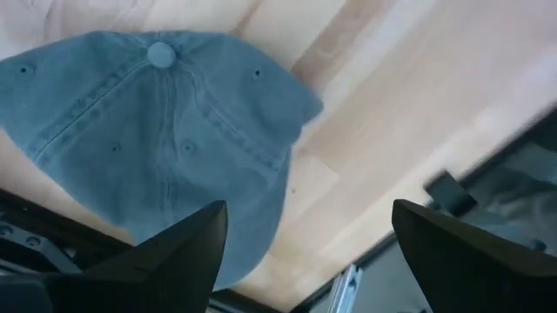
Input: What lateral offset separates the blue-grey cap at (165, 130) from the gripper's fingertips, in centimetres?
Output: 8.2 to the left
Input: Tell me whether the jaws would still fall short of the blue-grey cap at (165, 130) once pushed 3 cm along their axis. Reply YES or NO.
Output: YES
